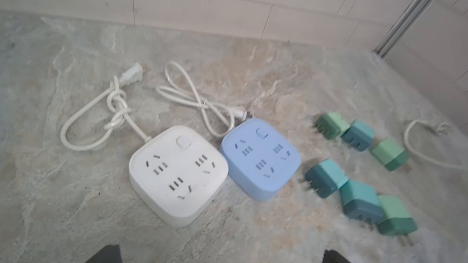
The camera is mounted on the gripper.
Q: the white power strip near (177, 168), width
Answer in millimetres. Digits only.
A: 98
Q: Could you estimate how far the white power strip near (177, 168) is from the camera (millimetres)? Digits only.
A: 252
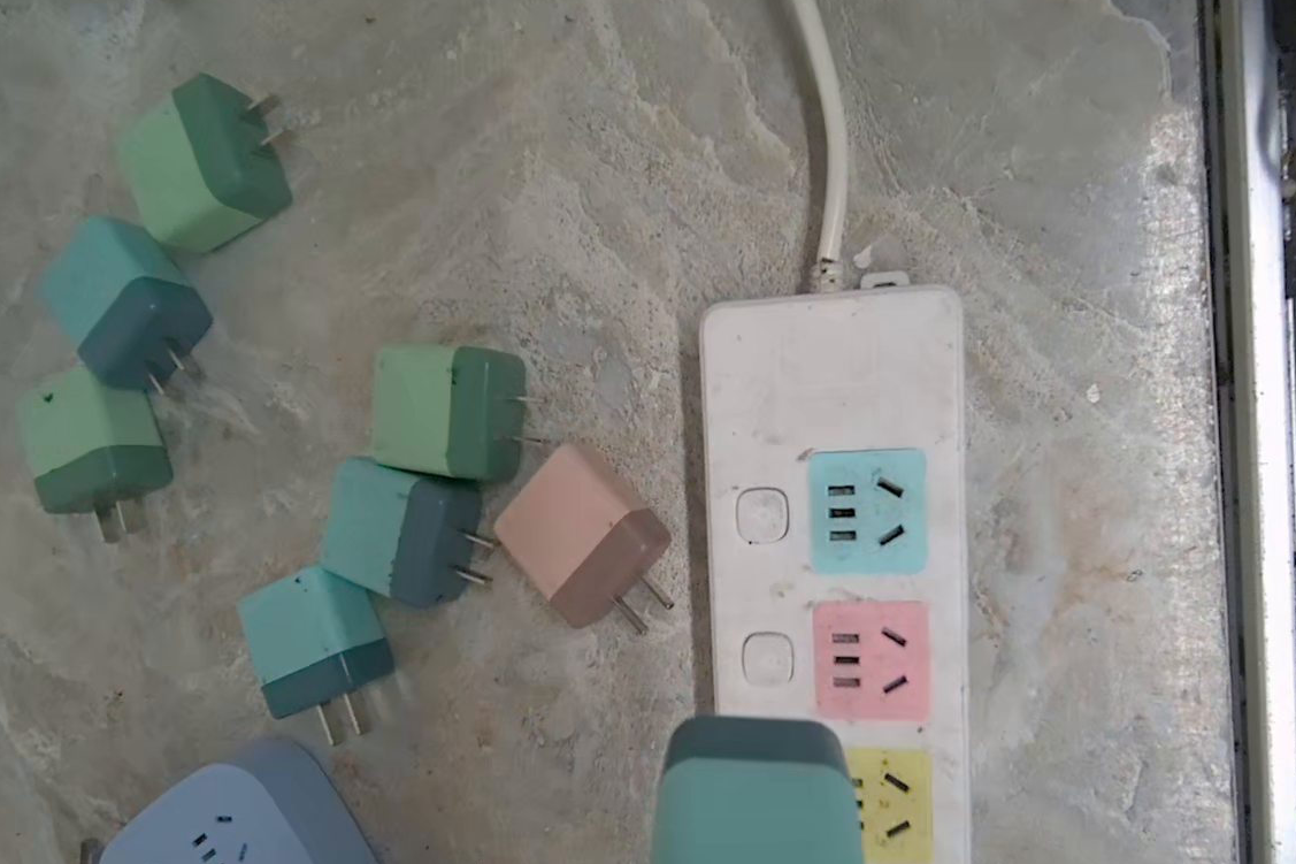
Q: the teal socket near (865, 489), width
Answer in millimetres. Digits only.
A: 34
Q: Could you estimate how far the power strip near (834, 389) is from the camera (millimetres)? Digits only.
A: 229
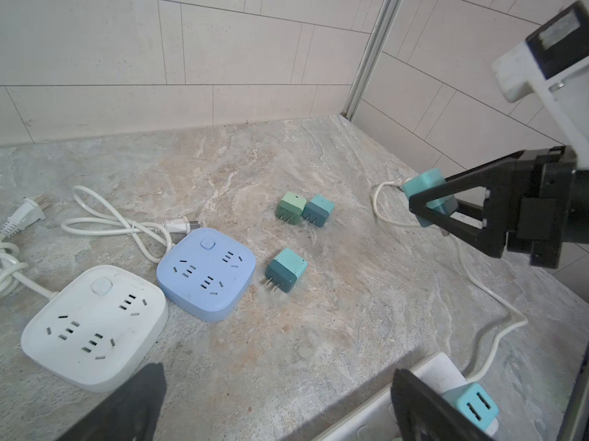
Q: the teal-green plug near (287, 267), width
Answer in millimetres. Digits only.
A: 41
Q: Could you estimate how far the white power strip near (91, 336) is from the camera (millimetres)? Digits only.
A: 225
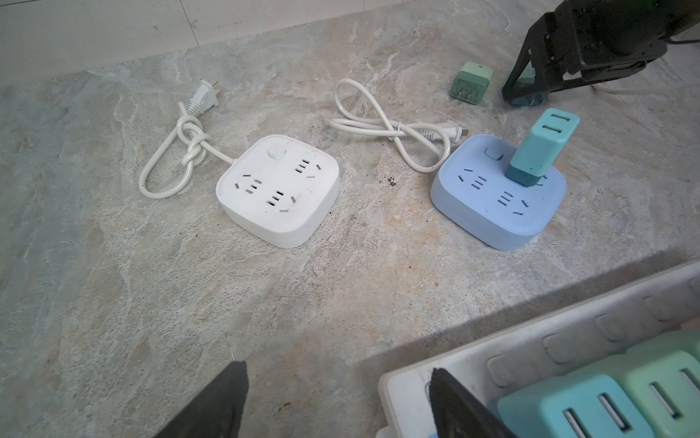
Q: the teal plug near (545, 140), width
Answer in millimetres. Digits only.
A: 27
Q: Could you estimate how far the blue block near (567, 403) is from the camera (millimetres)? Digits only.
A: 104
